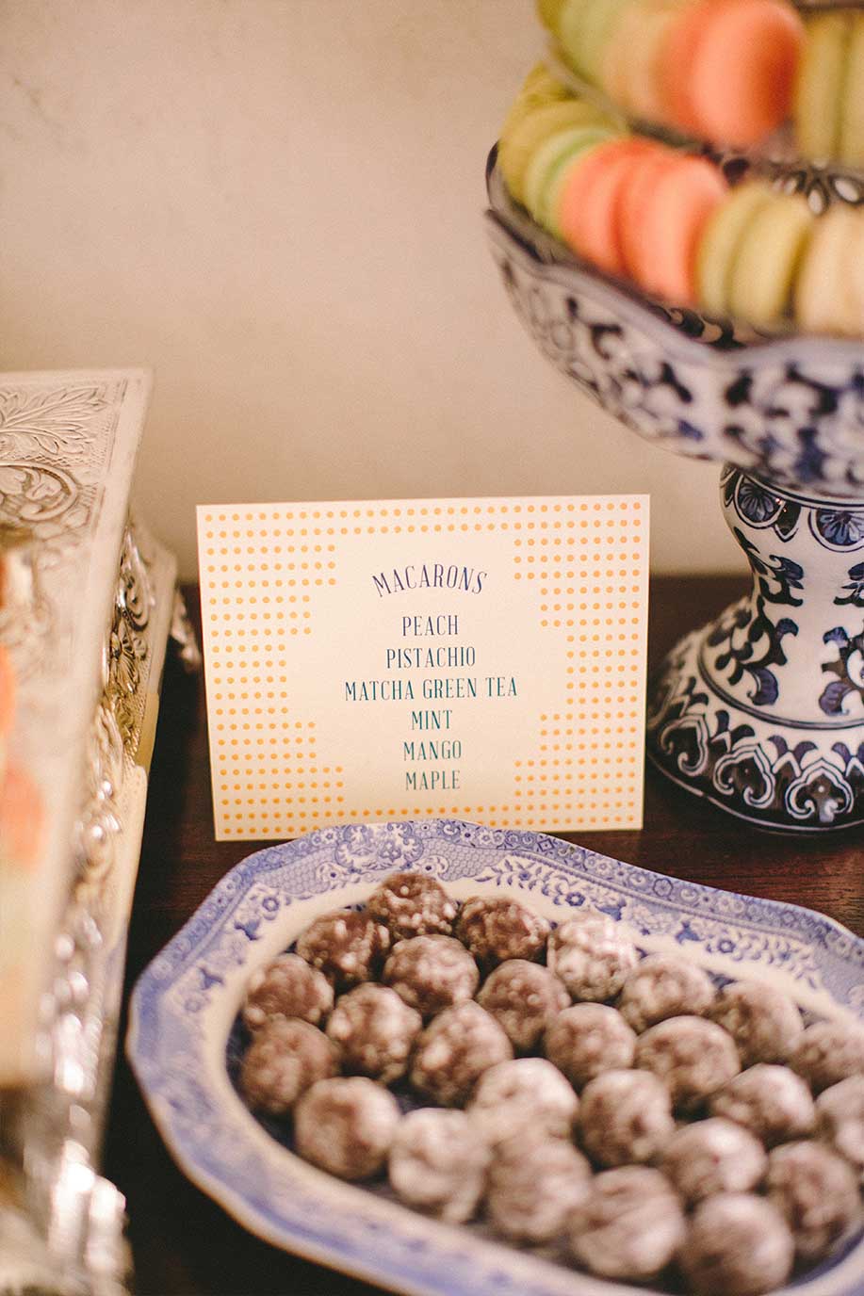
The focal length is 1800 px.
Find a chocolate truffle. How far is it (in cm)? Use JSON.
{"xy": [813, 1196], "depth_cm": 48.5}
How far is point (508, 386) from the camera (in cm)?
77.1
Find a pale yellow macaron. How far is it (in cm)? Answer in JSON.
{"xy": [822, 85], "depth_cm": 48.1}
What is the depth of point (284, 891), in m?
0.589
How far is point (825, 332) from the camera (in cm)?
47.7
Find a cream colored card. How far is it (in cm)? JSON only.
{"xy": [424, 662], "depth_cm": 63.1}
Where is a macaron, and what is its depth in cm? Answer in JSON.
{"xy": [668, 223], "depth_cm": 48.5}
